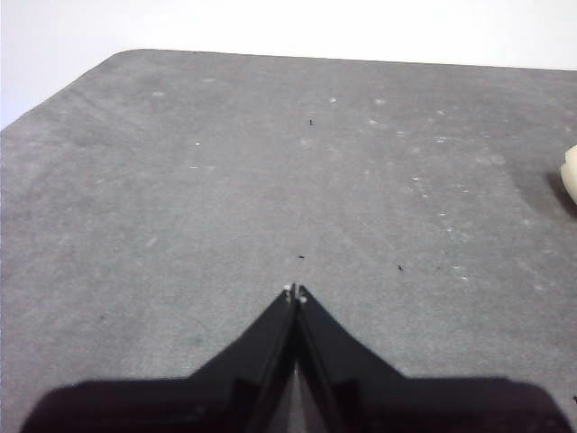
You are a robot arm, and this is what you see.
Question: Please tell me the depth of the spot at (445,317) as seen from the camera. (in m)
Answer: 0.257 metres

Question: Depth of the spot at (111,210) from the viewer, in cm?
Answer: 33.2 centimetres

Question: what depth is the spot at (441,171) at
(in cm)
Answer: 40.3 centimetres

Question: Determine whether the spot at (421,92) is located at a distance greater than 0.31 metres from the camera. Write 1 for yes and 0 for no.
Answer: 1

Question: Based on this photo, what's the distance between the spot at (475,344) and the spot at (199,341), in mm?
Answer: 161 millimetres

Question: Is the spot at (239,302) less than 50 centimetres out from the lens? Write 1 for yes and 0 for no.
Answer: 1

